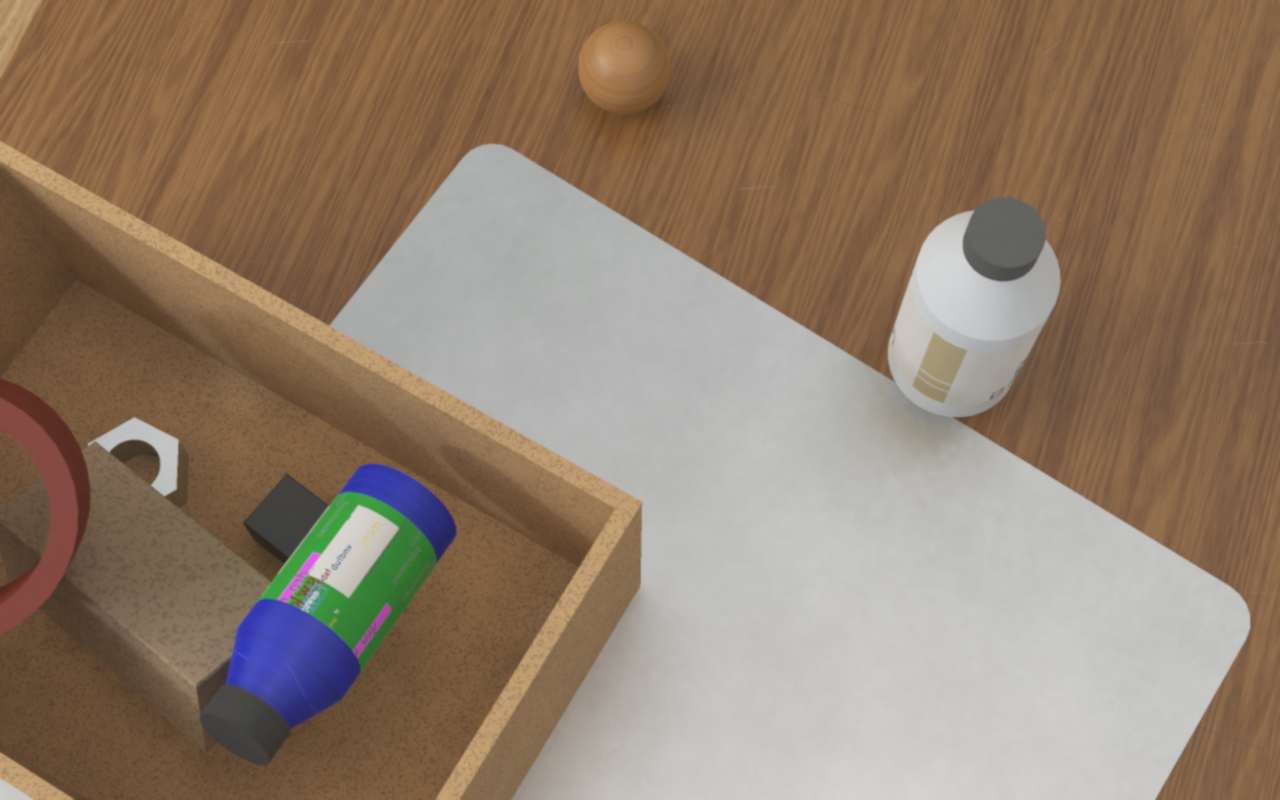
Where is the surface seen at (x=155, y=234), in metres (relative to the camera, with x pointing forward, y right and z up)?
(0.714, -0.188, 0.064)

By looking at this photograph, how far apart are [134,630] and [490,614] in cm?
15.5

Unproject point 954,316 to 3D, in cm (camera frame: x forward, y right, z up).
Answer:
(73.1, 12.5, 3.3)

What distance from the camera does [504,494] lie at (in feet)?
2.454

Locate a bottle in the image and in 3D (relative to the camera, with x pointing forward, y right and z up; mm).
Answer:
[974,308], at (726, 132, 36)

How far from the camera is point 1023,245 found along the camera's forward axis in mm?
705

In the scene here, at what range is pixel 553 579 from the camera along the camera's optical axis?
2.580 ft

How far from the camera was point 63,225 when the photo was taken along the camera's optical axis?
75.9 centimetres

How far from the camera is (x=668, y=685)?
0.773 m

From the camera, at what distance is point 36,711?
2.511ft

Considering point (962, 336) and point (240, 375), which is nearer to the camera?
point (962, 336)

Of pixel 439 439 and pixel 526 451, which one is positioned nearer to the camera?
pixel 526 451

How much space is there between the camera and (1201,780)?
0.761m

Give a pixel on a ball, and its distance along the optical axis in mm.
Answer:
(624, 67), 833 mm

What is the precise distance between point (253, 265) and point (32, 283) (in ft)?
0.318

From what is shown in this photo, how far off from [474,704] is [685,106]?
29.9 cm

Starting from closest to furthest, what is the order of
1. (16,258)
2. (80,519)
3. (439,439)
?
1. (80,519)
2. (439,439)
3. (16,258)

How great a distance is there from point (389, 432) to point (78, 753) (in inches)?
7.25

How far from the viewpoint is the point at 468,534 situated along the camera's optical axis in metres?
0.793
